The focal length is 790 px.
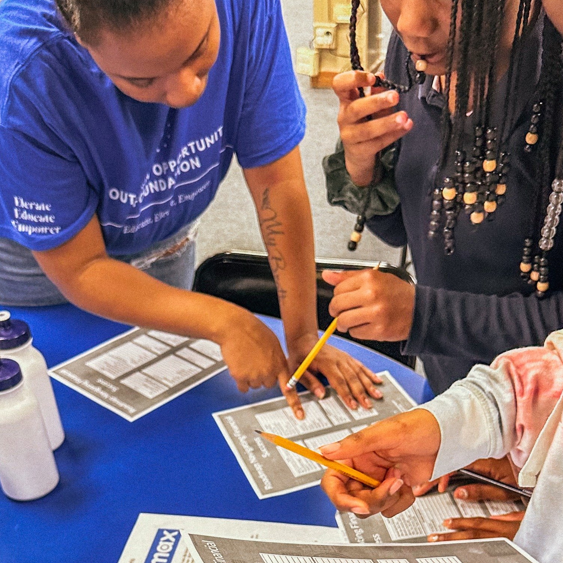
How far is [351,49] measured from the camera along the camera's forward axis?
50.1 inches

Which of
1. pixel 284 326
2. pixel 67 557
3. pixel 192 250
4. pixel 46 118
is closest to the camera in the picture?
pixel 67 557

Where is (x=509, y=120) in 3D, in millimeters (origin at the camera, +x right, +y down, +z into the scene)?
(331, -233, 1154)

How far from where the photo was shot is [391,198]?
137 centimetres

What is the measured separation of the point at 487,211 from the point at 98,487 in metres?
0.70

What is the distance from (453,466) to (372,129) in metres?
0.51

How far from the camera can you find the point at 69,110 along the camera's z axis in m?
1.24

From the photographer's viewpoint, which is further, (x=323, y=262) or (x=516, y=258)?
(x=323, y=262)

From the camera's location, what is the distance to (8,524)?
3.61 feet

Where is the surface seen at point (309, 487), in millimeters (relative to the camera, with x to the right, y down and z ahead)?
(40, 298, 1139)

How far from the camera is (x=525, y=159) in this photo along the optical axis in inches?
46.2

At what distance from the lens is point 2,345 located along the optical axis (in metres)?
1.13

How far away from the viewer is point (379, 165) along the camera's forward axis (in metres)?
1.36

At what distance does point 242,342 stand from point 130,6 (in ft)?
1.88

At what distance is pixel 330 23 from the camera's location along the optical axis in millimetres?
4451

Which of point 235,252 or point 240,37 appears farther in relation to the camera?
point 235,252

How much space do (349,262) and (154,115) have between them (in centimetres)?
81

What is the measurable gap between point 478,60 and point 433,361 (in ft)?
1.86

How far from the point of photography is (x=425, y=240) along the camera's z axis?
4.50 feet

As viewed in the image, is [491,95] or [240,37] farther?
[240,37]

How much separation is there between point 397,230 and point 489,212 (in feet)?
1.04

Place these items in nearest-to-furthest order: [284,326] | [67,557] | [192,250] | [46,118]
[67,557]
[46,118]
[284,326]
[192,250]

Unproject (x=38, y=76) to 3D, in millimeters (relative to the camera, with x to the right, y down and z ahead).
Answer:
(-360, -304, 1198)
